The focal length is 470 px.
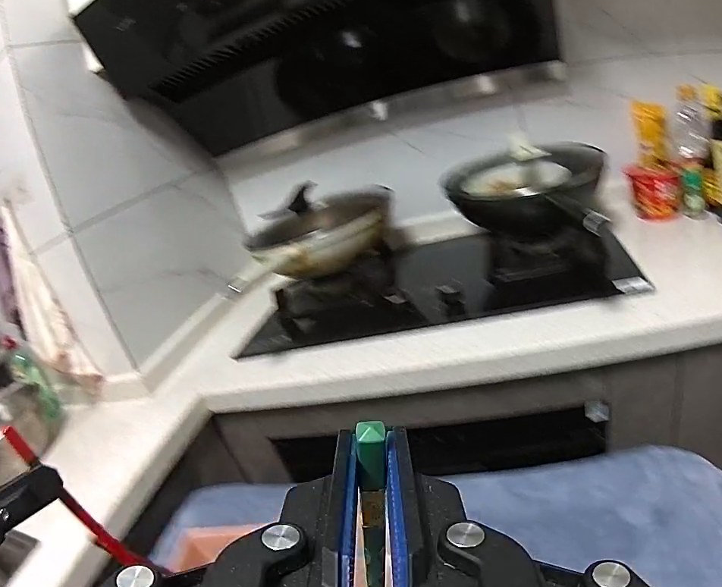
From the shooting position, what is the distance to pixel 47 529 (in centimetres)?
53.9

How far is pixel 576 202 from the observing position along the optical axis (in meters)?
0.710

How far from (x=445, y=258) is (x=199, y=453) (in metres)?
0.644

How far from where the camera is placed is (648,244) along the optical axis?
0.777 m

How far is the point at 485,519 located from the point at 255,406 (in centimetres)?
46.2

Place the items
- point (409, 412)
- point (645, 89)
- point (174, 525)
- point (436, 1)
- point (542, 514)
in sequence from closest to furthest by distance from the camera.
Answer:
point (542, 514), point (174, 525), point (409, 412), point (436, 1), point (645, 89)

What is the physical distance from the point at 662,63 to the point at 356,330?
95.6cm

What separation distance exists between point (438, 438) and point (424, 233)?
587 millimetres

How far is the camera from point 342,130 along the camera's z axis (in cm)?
110.4

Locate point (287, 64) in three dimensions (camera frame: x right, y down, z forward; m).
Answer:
(-0.163, -0.504, 0.940)

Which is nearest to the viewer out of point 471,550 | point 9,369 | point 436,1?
point 471,550

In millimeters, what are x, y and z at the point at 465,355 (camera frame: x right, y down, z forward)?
(149, 87, 657)

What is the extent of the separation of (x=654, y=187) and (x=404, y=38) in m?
0.607

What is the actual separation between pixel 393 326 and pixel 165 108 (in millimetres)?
768

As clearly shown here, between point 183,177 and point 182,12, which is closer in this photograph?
point 182,12

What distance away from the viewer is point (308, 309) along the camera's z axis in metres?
0.965

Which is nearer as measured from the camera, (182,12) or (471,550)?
(471,550)

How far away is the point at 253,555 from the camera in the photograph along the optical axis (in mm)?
67

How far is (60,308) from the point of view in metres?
0.819

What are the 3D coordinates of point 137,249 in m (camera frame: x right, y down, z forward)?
(-0.467, -0.097, 0.906)

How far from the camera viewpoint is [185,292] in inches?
40.54

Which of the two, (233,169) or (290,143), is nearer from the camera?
(290,143)

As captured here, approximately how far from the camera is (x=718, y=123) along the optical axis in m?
0.671
